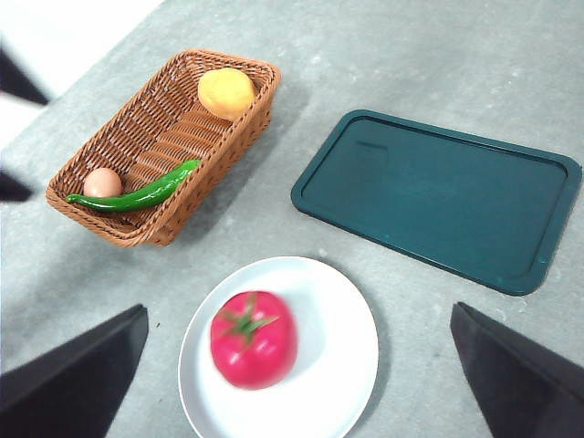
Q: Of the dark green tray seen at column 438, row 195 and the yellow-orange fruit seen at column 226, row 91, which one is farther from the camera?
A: The yellow-orange fruit.
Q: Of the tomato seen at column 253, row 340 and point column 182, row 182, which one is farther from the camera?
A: Point column 182, row 182.
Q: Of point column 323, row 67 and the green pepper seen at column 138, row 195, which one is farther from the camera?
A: Point column 323, row 67.
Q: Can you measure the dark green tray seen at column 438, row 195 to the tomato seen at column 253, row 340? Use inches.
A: ~9.5 inches
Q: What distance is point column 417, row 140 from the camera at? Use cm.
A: Point column 417, row 140 sits about 47.9 centimeters away.
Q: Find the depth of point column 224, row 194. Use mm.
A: I'd estimate 511 millimeters.
